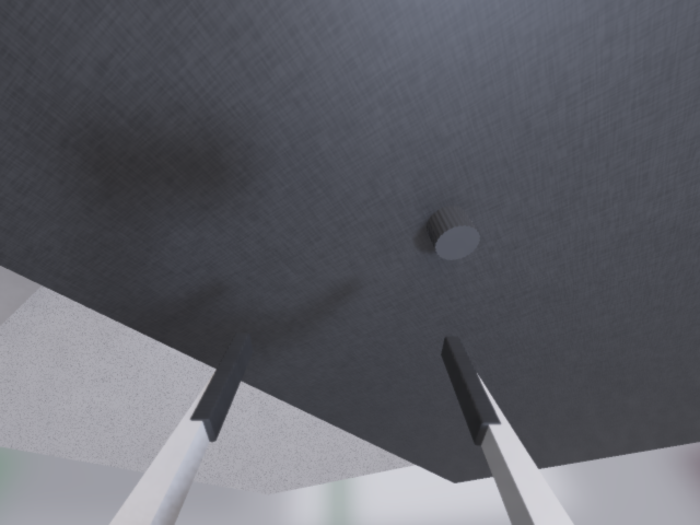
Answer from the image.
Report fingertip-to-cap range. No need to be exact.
10 centimeters
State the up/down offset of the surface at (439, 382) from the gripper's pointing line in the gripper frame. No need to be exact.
down by 22 centimeters
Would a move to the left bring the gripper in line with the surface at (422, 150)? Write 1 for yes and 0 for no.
0
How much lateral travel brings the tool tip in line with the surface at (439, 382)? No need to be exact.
right by 12 centimeters
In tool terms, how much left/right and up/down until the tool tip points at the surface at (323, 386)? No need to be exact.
left by 3 centimeters; down by 21 centimeters
